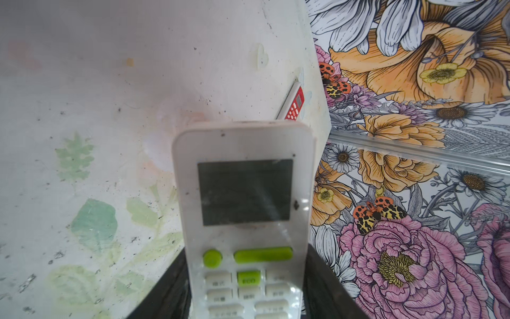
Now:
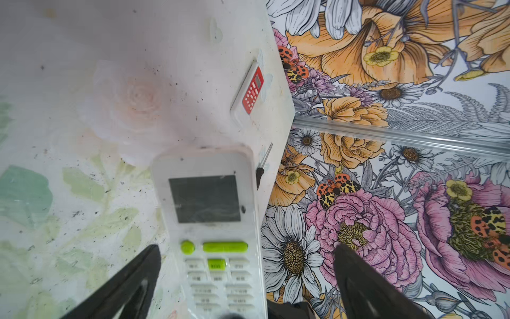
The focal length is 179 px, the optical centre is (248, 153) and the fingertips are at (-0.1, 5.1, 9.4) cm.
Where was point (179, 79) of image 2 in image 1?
[227, 106]
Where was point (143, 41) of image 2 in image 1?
[199, 75]
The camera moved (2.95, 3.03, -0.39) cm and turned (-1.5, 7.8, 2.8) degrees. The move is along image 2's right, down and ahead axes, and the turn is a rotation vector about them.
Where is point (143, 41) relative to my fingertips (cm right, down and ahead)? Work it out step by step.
In image 1: (199, 75)
Lens distortion: small, but non-square pixels can throw off triangulation
Depth ≈ 19.9 cm
Right of the camera ≈ -11.7 cm
Down from the camera ≈ -11.6 cm
Offset = (right, down, depth) − fingertips = (-11.7, -11.6, 19.9) − (-0.1, 5.1, 9.4) = (-11.6, -16.7, 10.5) cm
Between the fingers? no
